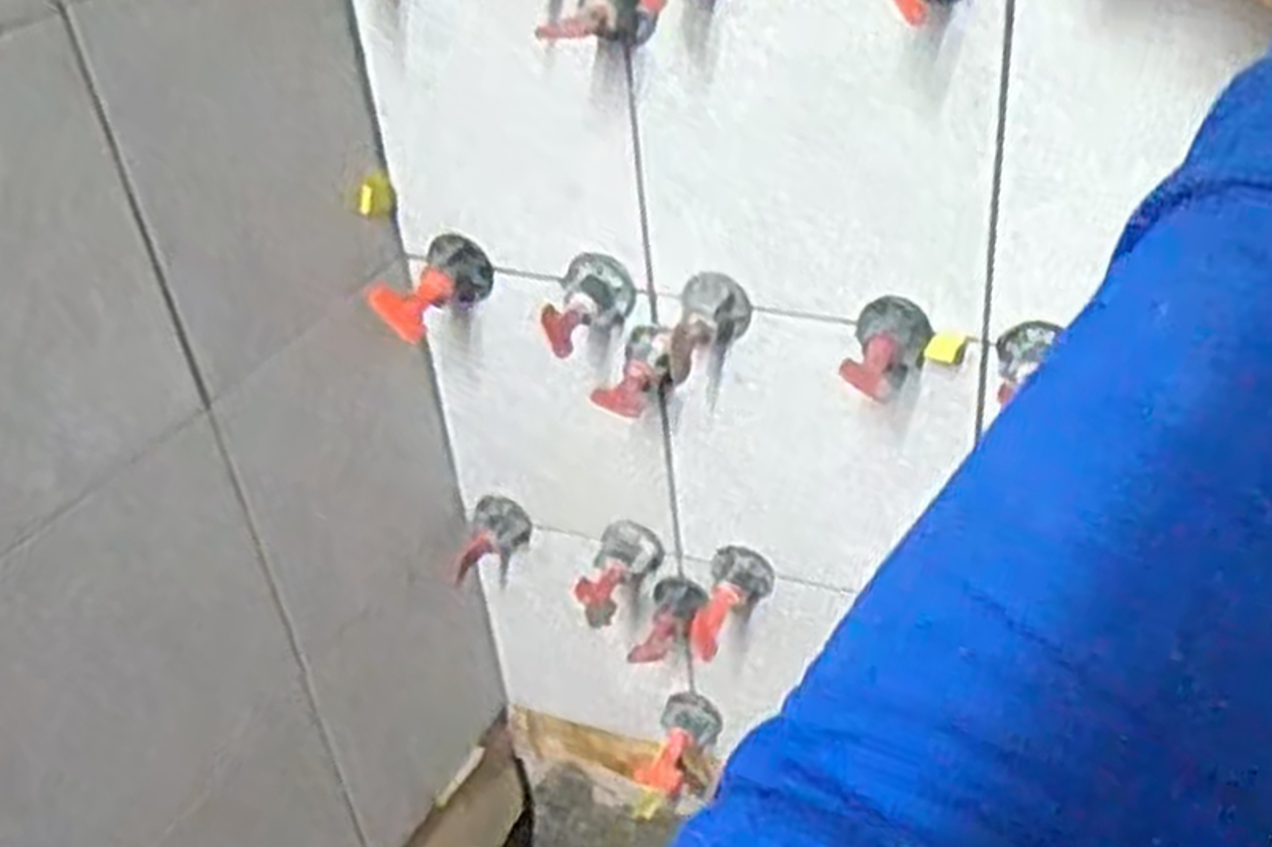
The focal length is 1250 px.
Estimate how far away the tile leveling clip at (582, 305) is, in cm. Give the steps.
Opposite edges: (617, 261), (557, 358)
Actual span ≈ 5.0 cm
Span in the image = sqrt((617 - 557)^2 + (358 - 261)^2) = 114 px
Depth = focal length * actual span / span in the image = 1250 * 5.0 / 114 = 54.8 cm
